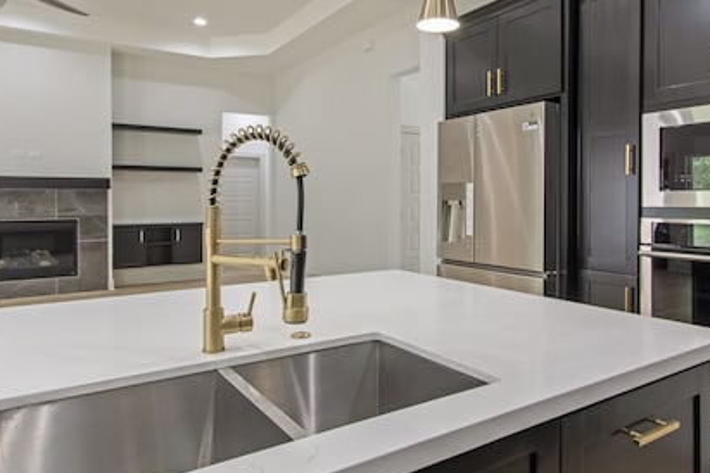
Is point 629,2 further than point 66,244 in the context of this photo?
No

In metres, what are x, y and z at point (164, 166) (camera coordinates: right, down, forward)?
(-2.37, -0.91, 6.95)

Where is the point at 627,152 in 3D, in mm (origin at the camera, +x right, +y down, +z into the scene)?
(1322, -405, 2453)

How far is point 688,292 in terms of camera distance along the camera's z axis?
225 cm

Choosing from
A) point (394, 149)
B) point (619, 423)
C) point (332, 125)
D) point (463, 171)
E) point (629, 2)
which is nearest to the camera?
point (619, 423)

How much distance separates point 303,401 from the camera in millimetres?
1177

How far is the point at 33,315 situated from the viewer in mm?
1500

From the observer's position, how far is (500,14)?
306 centimetres

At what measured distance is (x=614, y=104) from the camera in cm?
250

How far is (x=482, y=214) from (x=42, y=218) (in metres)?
5.15

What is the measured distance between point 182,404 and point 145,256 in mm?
6154

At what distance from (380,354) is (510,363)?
0.34 meters

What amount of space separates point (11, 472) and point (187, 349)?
34cm

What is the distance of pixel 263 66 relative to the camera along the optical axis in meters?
6.98

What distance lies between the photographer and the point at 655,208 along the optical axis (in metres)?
2.34

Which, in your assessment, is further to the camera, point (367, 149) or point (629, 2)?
point (367, 149)

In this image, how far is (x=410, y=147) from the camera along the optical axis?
5885 mm

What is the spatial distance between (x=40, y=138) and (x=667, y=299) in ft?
20.5

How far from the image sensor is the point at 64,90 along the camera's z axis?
6.16 metres

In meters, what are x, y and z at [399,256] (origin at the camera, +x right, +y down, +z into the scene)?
(0.45, 0.18, 5.17)

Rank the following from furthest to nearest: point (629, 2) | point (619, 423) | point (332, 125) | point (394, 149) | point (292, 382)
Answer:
point (332, 125), point (394, 149), point (629, 2), point (292, 382), point (619, 423)

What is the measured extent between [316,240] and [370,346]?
17.1 feet
